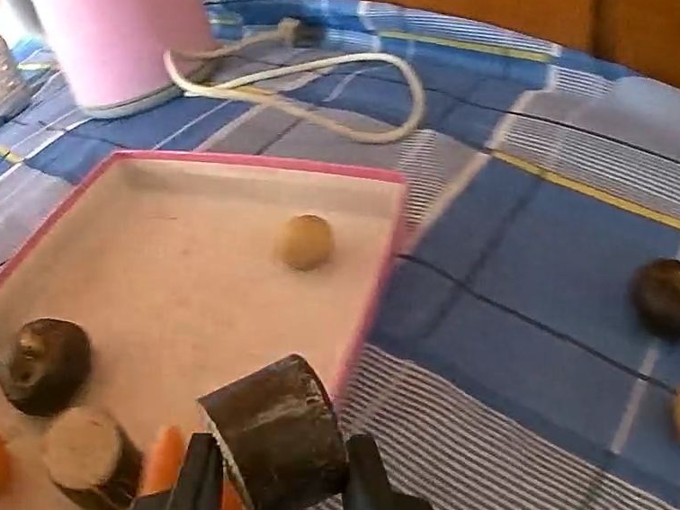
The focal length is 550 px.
Dragging the mouse pointer from the dark brown cylindrical chunk to the dark round fruit at <671, 298> in this image, which way would it move, right or left?
A: right
B: left
A
Suppose the robot is aiming for the dark round fruit at <671, 298> but is positioned above the dark brown cylindrical chunk by mistake. To fix this, should it move right or left?
A: right
B: left
A
Under the rule 'ignore the dark round fruit at <671, 298> unless it is the farther of it and the dark brown cylindrical chunk from the lens', is the dark round fruit at <671, 298> ignored?
A: no
B: yes
A
If a background remover erased everything farther away than the nearer of the dark brown cylindrical chunk and the dark round fruit at <671, 298>, would the dark brown cylindrical chunk survive?
A: no
B: yes
B
